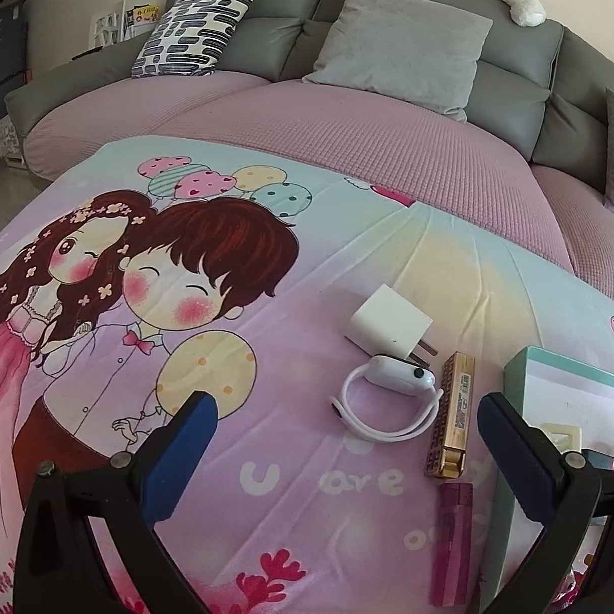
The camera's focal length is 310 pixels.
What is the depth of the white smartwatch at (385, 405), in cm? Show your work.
Real size ≈ 4.9 cm
Endpoints: (362, 437), (415, 364)
Size in the image = √((415 − 362)² + (437 − 364)²) = 90 px
Distance = focal length × real size / size in the image = 310 × 4.9 / 90 = 16.9 cm
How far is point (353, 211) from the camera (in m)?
0.286
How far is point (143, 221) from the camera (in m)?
0.229
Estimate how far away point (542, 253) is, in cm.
36.5
